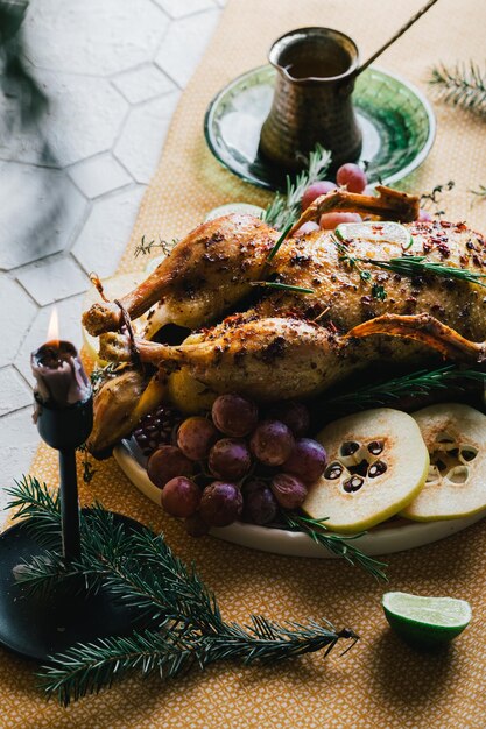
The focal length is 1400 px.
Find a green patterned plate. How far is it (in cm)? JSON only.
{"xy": [377, 117], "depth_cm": 115.5}
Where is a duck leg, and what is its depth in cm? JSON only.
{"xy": [254, 358], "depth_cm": 81.7}
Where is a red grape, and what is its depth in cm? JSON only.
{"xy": [168, 465], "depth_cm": 83.9}
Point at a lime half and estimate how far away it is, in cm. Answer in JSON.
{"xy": [425, 617], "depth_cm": 79.0}
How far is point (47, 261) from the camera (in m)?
1.125
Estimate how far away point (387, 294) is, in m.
0.853
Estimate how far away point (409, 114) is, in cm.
114.5
